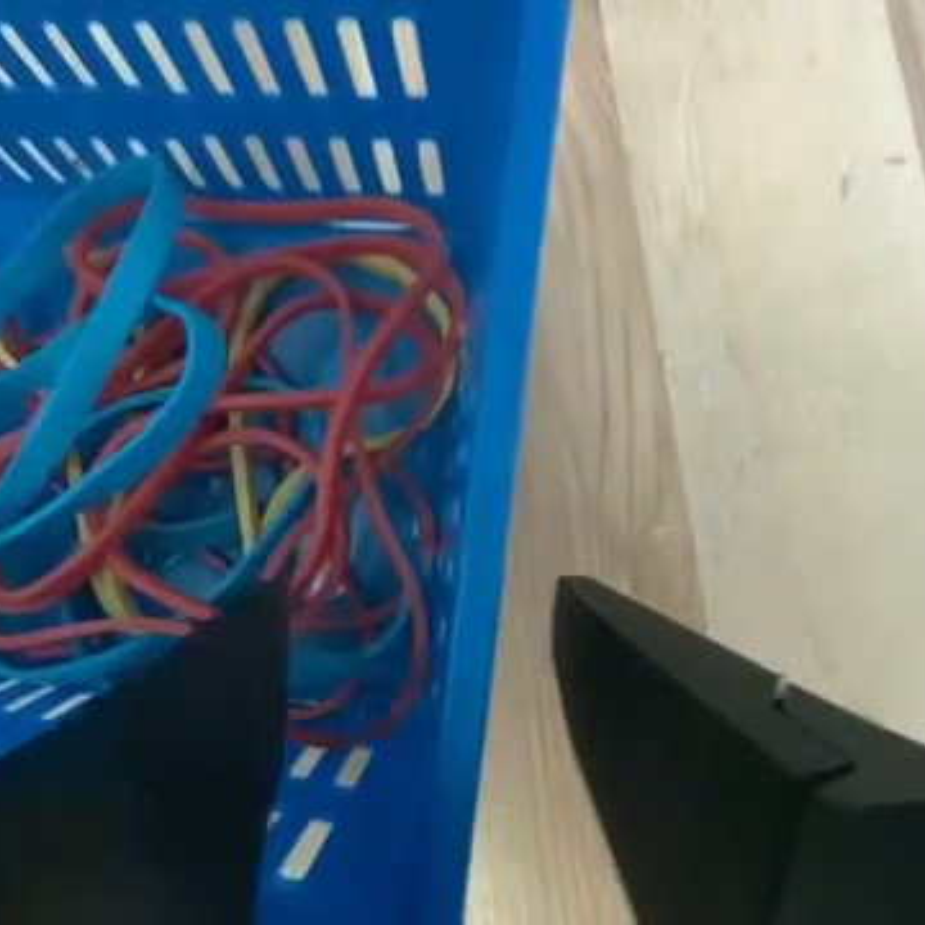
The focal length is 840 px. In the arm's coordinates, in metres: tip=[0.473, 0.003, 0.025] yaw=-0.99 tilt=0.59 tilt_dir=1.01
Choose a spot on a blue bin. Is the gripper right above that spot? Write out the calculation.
Blue bin: pixel (504, 386)
Going straight down, the gripper lands at: (452, 616)
Gap right in the picture ~ 0.013 m
Gap up in the picture ~ 0.021 m
Picture right, in the arm's axes = (cos(yaw), sin(yaw)) = (cos(-0.99), sin(-0.99)) = (0.549, -0.836)
Picture up, in the arm's axes = (-sin(yaw), cos(yaw)) = (0.836, 0.549)
Move = gap right * picture right + gap up * picture up = 0.013 * (0.549, -0.836) + 0.021 * (0.836, 0.549) = (0.025, 0.001) m
New position = tip + move = (0.473, 0.003) + (0.025, 0.001) = (0.498, 0.004) m
Length of the move = sqrt(0.025**2 + 0.001**2) = 0.025 m
Lined up (within 0.02 m)? 0.025 >= 0.02, so no
